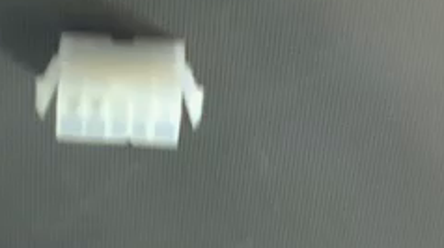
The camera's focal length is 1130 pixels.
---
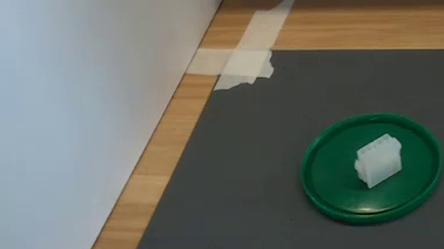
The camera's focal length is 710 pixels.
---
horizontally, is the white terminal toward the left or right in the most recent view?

right

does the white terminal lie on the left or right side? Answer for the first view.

left

